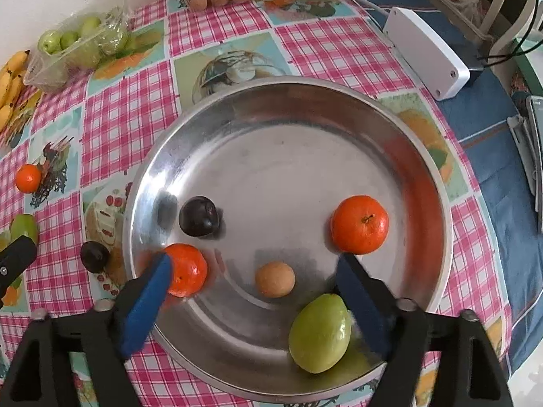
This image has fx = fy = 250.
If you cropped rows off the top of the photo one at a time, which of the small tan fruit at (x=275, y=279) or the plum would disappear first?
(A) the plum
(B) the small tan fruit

A

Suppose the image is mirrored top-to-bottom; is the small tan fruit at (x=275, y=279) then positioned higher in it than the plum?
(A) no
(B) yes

B

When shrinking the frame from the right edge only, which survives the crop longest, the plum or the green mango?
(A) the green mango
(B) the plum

B

